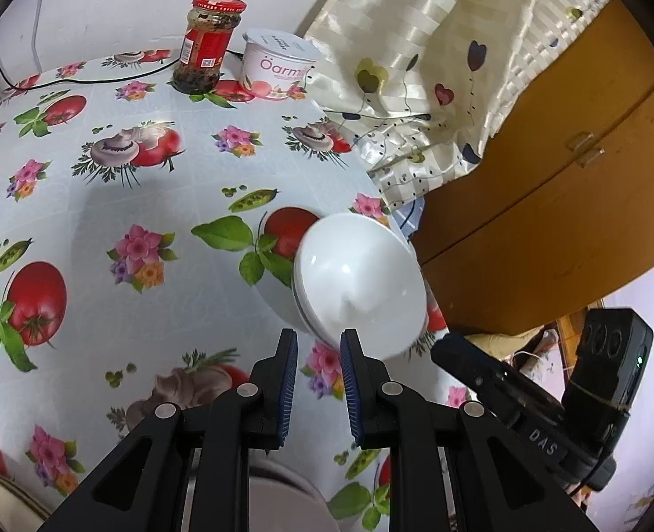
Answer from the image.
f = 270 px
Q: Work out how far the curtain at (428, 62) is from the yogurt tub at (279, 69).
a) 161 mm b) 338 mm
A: b) 338 mm
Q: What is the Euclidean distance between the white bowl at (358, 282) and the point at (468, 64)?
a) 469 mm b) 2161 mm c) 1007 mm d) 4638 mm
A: a) 469 mm
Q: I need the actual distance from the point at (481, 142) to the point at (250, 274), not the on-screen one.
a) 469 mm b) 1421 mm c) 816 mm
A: a) 469 mm
